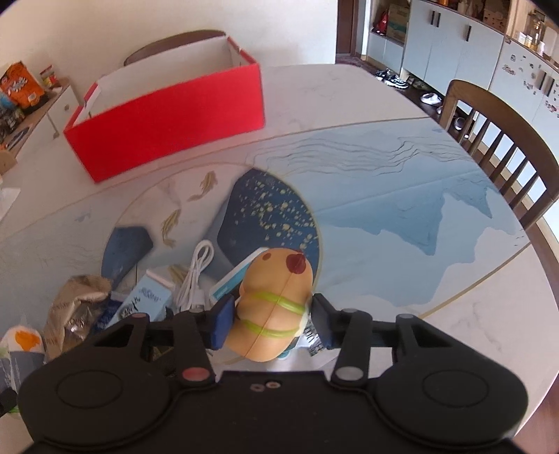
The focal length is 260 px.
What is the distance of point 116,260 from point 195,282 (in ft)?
0.366

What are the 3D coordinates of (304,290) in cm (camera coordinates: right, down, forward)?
(1.6, 2.7, 13.6)

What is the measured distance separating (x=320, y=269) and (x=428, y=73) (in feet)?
8.002

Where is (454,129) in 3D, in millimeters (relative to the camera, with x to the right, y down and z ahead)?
(1484, -904, 1633)

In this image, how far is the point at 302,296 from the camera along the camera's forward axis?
135 mm

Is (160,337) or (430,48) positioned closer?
(160,337)

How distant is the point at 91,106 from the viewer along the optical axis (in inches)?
12.53

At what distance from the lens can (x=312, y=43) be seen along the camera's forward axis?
100.2cm

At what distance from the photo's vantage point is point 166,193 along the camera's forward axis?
0.998 feet

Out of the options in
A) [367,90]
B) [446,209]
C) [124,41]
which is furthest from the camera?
[124,41]

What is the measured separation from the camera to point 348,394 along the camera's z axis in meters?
0.050

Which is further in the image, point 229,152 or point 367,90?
point 367,90

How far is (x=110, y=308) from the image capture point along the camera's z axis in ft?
0.684

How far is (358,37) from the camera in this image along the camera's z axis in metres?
2.241

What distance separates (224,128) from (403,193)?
0.256 m

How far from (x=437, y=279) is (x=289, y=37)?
1.234m

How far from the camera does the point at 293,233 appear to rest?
263 millimetres

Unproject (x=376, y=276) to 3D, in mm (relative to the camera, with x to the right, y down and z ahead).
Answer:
(97, 36, 232)

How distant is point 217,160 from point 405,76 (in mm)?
2637

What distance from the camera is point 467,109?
1.455m

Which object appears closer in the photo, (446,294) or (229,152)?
(446,294)

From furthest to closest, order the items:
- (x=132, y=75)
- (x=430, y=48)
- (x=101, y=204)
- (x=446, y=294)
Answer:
(x=430, y=48), (x=132, y=75), (x=101, y=204), (x=446, y=294)

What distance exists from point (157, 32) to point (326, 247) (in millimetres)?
1152
